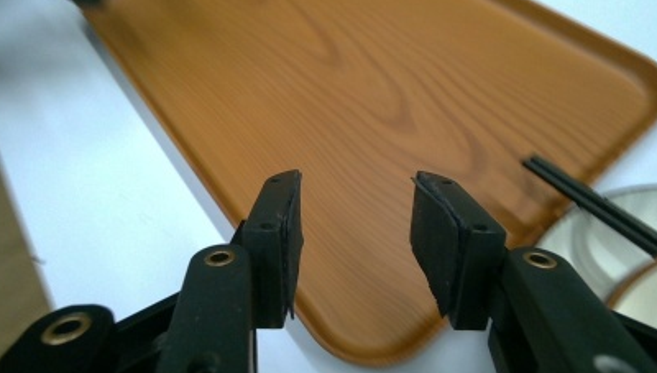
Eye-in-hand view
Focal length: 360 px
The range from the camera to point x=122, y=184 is 8.3in.
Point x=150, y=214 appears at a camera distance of 7.9in.
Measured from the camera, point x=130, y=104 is 9.6in away.
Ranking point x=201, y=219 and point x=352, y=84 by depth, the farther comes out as point x=352, y=84.
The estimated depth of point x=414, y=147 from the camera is 8.3in.
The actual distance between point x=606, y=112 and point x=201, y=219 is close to 9.8in.
